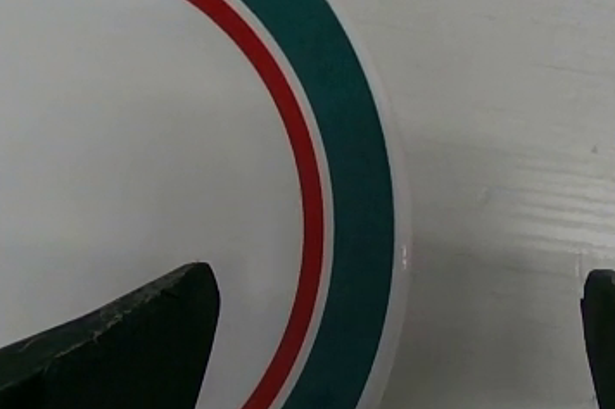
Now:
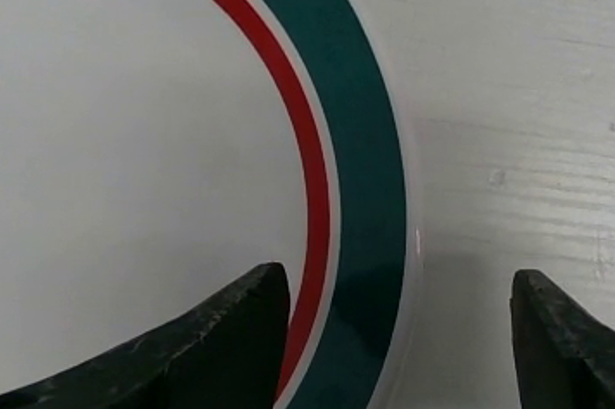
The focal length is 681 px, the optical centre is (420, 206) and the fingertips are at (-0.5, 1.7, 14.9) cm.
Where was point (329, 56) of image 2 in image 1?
[324, 78]
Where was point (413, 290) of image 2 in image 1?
[400, 302]
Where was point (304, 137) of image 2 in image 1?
[301, 155]
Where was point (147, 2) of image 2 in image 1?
[157, 27]
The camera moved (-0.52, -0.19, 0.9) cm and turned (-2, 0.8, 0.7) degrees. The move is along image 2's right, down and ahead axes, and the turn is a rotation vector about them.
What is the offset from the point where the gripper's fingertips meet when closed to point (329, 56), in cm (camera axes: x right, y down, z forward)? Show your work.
Match in image 1: (324, 78)
Lens distortion: small
Corrected for the turn = (324, 78) rotated by (2, -0.8, -0.7) degrees = (312, 54)
Disparity in x = 312 - 329 = -17 px
Pixels from centre = 312 - 420 = -108 px
Depth = (focal length * move right - pixels from centre * move ahead) / disparity = (681 * (-0.52) - (-108) * 0.9) / (-17) = (-354.12 - (-97.2)) / (-17) = -256.92 / (-17) = 15.1 cm
Right of the camera = (x - centre x) * depth / focal length = (329 - 420) * 15.1 / 681 = -2.0 cm
Down from the camera = (y - centre y) * depth / focal length = (56 - 206) * 15.1 / 681 = -3.3 cm
Offset = (right, down, depth) - fingertips = (-2.0, -3.3, 15.1) - (-0.5, 1.7, 14.9) = (-1.5, -5.0, 0.2) cm
Would closing now pinch that exact spot? no
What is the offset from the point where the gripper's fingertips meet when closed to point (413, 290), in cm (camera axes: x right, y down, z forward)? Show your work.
Match in image 1: (400, 302)
Lens distortion: small
Corrected for the turn = (400, 302) rotated by (2, -0.8, -0.7) degrees = (392, 278)
Disparity in x = 392 - 413 = -21 px
Pixels from centre = 392 - 420 = -28 px
Depth = (focal length * move right - pixels from centre * move ahead) / disparity = (681 * (-0.52) - (-28) * 0.9) / (-21) = (-354.12 - (-25.2)) / (-21) = -328.92 / (-21) = 15.7 cm
Right of the camera = (x - centre x) * depth / focal length = (413 - 420) * 15.7 / 681 = -0.2 cm
Down from the camera = (y - centre y) * depth / focal length = (290 - 206) * 15.7 / 681 = 1.9 cm
Offset = (right, down, depth) - fingertips = (-0.2, 1.9, 15.7) - (-0.5, 1.7, 14.9) = (0.3, 0.2, 0.8) cm
Would closing now pinch that exact spot? yes
